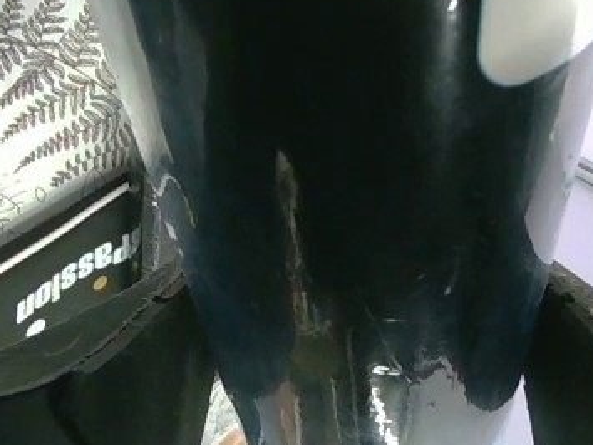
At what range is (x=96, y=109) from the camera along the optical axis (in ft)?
1.01

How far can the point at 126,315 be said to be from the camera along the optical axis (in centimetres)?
10.1

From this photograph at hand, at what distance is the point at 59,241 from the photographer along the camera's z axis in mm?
316

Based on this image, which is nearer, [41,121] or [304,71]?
[304,71]

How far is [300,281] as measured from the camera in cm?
9.1

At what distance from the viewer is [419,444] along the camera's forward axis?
0.12 metres

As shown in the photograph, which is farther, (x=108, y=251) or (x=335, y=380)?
(x=108, y=251)

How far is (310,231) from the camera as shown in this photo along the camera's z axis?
0.08m

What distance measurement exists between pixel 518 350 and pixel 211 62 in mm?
76

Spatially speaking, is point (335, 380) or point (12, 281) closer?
point (335, 380)

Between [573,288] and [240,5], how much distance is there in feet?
0.24

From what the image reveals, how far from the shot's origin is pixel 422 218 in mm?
82

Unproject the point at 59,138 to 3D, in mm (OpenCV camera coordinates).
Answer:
(-104, -38, 301)

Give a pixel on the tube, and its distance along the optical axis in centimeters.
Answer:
(357, 96), 7.0 centimeters

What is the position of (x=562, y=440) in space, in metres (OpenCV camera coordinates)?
(0.043, 0.035, 0.104)

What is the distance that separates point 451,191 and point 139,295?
0.182 feet

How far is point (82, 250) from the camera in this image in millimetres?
335
